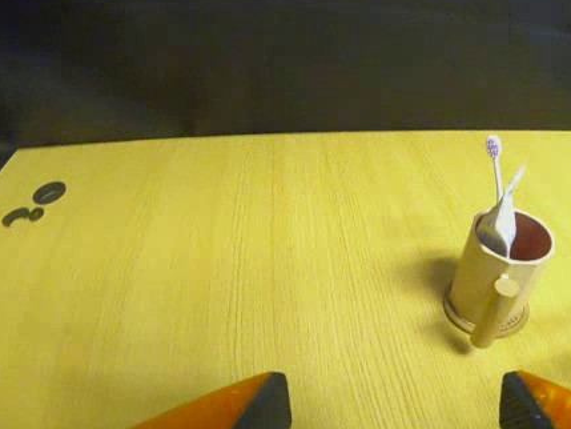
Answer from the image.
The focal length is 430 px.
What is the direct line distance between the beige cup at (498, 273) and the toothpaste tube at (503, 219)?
The segment joining the beige cup at (498, 273) and the toothpaste tube at (503, 219) has a length of 5.2 centimeters.
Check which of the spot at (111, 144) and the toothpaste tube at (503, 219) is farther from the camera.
Comparing the spot at (111, 144) with the toothpaste tube at (503, 219), the object at greater depth is the spot at (111, 144).
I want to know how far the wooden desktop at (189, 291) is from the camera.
The wooden desktop at (189, 291) appears at a camera distance of 42.0 centimeters.
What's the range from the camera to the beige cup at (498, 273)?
Seen from the camera, the beige cup at (498, 273) lies at a depth of 31.1 centimeters.
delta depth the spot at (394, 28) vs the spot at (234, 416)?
The camera's distance to the spot at (394, 28) is greater than its distance to the spot at (234, 416) by 37.5 centimeters.
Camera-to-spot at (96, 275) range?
The distance between the camera and the spot at (96, 275) comes out to 43.6 centimeters.
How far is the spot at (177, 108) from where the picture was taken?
Looking through the camera, the spot at (177, 108) is about 60.1 centimeters away.
